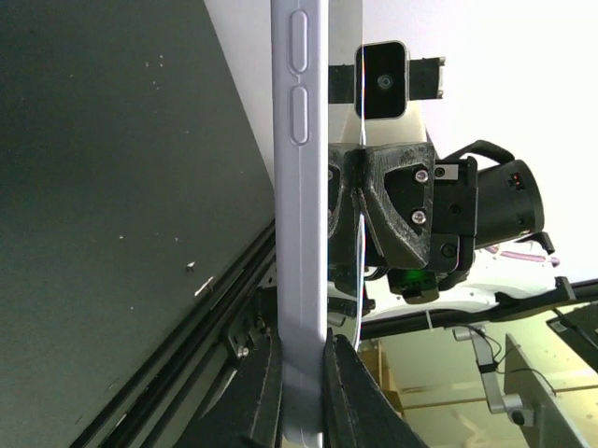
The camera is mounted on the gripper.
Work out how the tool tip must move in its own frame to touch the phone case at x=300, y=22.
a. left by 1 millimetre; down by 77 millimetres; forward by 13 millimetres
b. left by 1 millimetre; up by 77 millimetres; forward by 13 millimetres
b.
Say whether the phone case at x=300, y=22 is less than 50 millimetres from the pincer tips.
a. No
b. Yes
a.
